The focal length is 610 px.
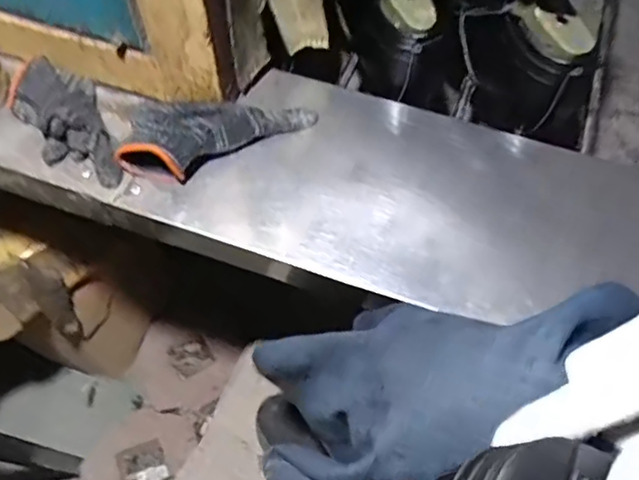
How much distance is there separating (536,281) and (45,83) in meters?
0.496

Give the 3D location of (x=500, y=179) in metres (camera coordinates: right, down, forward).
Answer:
(0.169, -0.057, 0.565)

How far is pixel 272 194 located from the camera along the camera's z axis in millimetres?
559

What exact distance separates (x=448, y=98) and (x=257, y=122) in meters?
0.366

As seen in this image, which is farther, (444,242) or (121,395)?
(121,395)

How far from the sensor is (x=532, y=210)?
556mm

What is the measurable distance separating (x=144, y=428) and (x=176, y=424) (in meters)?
0.056

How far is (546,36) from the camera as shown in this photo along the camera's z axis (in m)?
0.548

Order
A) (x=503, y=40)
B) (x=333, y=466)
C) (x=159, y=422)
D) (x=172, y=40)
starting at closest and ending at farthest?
(x=333, y=466), (x=172, y=40), (x=503, y=40), (x=159, y=422)

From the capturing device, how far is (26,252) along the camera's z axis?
0.826m

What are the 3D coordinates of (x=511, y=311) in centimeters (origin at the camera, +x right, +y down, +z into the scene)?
(16.1, 6.0, 50.5)

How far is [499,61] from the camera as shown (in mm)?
620

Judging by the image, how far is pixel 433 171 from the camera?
566 millimetres

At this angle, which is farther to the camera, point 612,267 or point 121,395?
point 121,395

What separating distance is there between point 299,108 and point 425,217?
0.171 m

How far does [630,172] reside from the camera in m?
0.572

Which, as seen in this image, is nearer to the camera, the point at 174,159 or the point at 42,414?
the point at 174,159

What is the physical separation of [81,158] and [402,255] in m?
0.311

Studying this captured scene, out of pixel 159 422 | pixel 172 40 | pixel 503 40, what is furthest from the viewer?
pixel 159 422

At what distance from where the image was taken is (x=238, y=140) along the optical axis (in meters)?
0.573

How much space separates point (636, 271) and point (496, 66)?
0.247 meters

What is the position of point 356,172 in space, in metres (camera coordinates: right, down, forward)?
(0.035, -0.063, 0.568)

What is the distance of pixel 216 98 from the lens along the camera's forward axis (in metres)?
0.573
